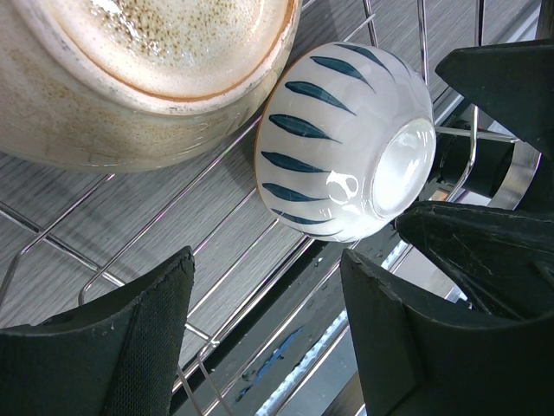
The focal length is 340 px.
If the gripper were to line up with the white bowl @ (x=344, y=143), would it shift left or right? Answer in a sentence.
To reach the white bowl @ (x=344, y=143), the hand has to go right.
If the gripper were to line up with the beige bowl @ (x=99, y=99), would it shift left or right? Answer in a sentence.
To reach the beige bowl @ (x=99, y=99), the hand has to go left.
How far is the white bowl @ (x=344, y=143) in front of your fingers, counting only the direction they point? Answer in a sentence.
Only counting the approach direction, the white bowl @ (x=344, y=143) is forward of the fingertip plane by 3.5 centimeters.
